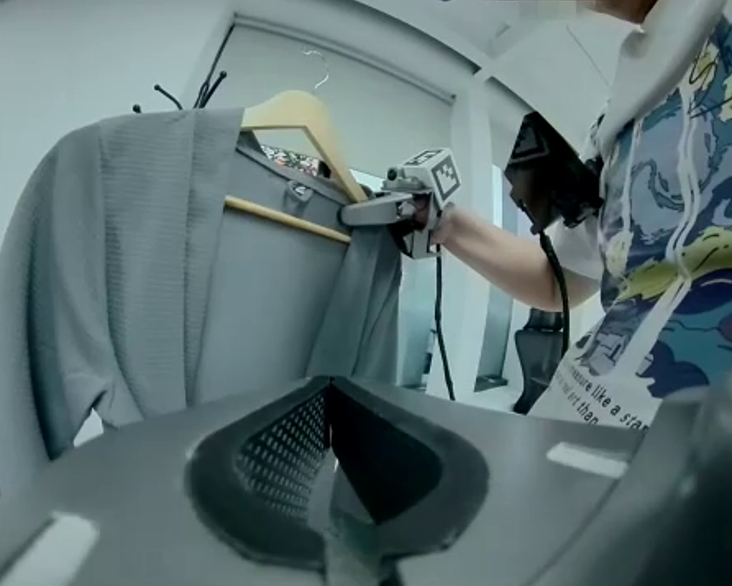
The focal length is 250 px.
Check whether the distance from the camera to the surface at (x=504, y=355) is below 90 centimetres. No.
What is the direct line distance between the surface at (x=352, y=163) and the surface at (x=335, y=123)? 22.8 centimetres.
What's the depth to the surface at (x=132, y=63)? 51.8 centimetres.
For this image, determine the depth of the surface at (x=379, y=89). 114.7 centimetres.
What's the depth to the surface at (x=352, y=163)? 112.5 centimetres.
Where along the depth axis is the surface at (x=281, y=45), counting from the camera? 88.2 centimetres.
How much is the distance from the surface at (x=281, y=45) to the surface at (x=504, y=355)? 268.0 centimetres.
